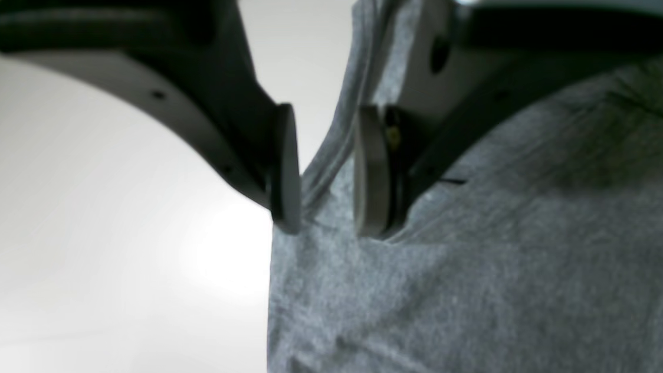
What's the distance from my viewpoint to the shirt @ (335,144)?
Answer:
21.6 cm.
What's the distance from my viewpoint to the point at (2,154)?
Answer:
40.2 cm.
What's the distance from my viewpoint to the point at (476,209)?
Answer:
17.9 cm.
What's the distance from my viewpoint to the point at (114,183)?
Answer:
32.8 cm.
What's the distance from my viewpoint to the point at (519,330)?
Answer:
18.2 cm.
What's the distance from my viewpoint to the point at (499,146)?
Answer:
17.4 cm.
